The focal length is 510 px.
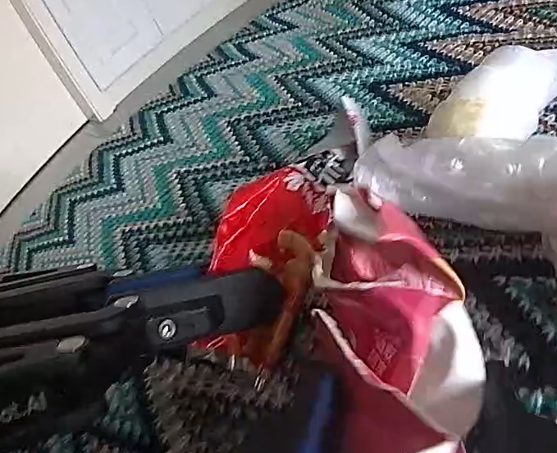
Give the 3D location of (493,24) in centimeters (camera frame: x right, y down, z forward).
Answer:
(10.8, -11.0, 23.6)

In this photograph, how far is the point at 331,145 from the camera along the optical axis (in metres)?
0.220

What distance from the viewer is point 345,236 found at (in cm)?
12.5

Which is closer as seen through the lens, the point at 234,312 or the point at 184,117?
the point at 234,312

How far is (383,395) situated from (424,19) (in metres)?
0.239

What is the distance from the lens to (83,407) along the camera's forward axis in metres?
0.104

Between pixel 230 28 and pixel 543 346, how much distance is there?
2269 mm

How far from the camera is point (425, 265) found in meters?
0.115

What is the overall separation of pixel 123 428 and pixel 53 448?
44mm

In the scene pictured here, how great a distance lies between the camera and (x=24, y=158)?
200.5cm

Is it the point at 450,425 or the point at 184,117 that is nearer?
the point at 450,425

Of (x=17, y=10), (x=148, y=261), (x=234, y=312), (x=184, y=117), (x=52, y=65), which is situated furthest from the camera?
(x=52, y=65)

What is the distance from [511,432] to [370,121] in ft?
0.540

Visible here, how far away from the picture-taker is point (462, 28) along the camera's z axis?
24.5 centimetres

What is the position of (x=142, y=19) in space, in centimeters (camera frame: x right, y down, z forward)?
(-64.2, -89.7, 205.4)

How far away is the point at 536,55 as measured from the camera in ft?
0.478

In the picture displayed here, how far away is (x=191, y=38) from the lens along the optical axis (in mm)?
2243

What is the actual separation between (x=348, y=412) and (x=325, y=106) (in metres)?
0.176

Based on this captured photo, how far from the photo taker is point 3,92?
1845mm

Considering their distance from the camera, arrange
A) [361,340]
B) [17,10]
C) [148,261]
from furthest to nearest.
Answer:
1. [17,10]
2. [148,261]
3. [361,340]

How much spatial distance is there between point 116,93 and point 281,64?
1989 millimetres

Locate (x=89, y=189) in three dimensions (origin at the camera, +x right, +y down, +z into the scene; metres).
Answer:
(-0.133, -0.026, 0.334)

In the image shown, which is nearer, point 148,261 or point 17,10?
point 148,261
